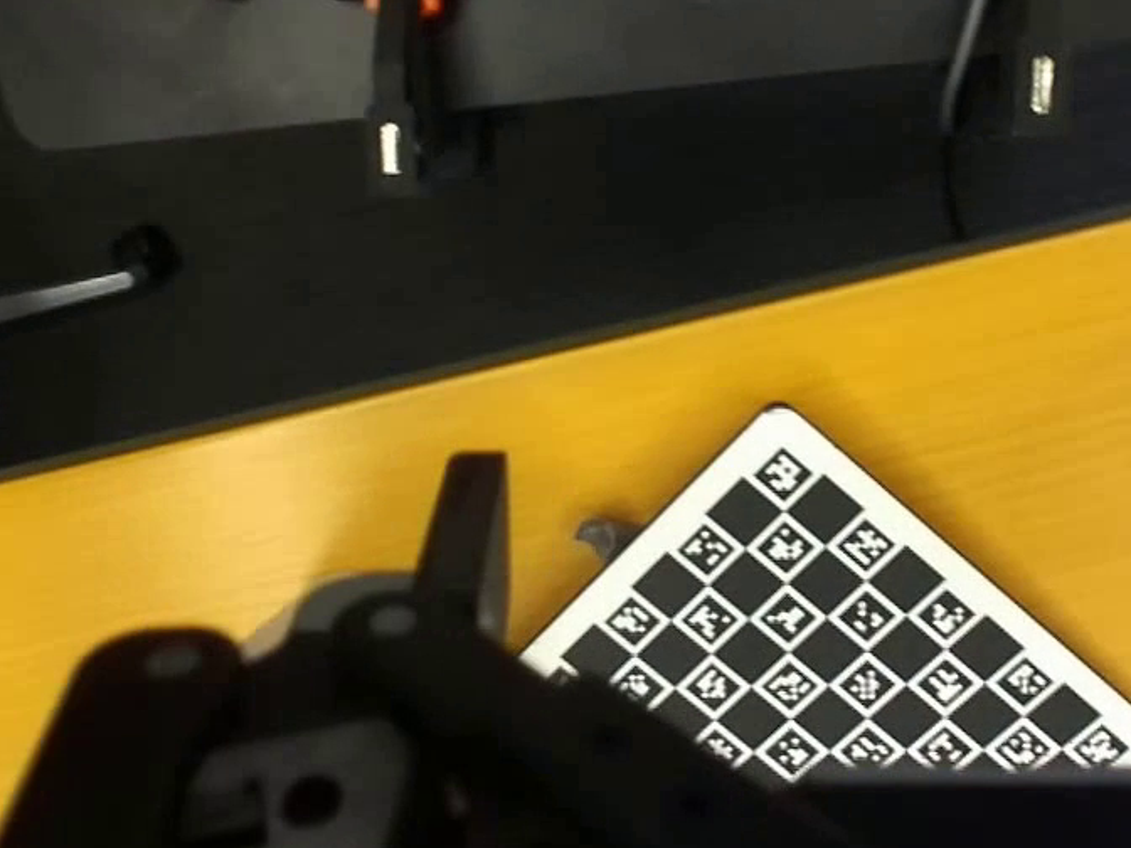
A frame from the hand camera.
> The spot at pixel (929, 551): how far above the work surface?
Its height is 15mm.
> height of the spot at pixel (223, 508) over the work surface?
It's 0mm up.
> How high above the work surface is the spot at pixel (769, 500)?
Its height is 19mm.
